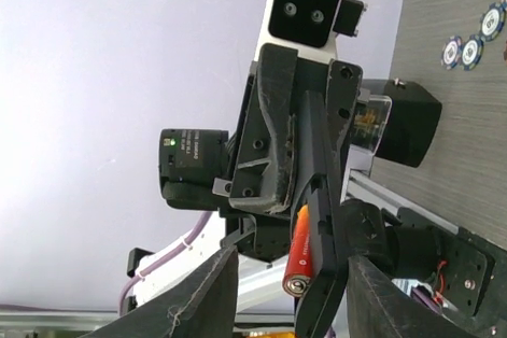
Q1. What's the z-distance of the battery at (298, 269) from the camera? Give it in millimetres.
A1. The battery at (298, 269) has a depth from the camera of 145 millimetres.

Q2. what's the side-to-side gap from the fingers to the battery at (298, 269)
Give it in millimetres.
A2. The arm's lateral step to align the jaws with the battery at (298, 269) is 3 millimetres right.

